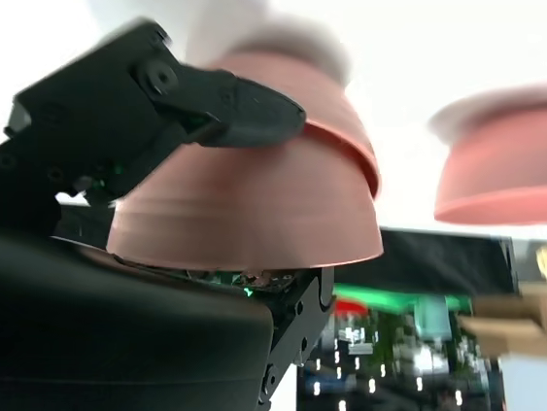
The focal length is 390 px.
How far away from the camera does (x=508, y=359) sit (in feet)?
6.798

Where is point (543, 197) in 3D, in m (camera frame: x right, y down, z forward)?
(0.202, -0.006, 0.279)

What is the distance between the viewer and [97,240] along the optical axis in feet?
2.438

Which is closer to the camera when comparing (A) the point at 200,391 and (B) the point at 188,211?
(A) the point at 200,391

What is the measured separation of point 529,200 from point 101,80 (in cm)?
31.0

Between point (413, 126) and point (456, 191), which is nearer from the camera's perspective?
point (456, 191)

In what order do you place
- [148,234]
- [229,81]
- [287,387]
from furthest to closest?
1. [287,387]
2. [148,234]
3. [229,81]

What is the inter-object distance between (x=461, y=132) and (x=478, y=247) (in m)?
0.691

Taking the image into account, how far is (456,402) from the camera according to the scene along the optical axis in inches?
164.95

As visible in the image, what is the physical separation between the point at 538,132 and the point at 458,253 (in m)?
0.727

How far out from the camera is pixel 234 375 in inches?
3.10

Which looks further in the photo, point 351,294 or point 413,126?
point 351,294

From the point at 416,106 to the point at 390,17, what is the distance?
0.095m

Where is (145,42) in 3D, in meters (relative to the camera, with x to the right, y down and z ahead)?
(-0.027, -0.035, 0.081)

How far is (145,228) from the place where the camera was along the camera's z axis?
0.120 metres

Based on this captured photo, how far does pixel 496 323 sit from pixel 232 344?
6.151 feet

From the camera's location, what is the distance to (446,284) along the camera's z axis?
2.838 feet

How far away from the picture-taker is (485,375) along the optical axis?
403.3cm

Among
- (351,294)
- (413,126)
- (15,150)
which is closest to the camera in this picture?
(15,150)

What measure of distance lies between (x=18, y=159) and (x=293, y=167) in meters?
0.077

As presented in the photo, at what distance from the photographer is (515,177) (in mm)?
200

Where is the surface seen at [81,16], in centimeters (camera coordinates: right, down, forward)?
(-8.1, -8.0, 16.3)

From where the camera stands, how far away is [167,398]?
6.7cm
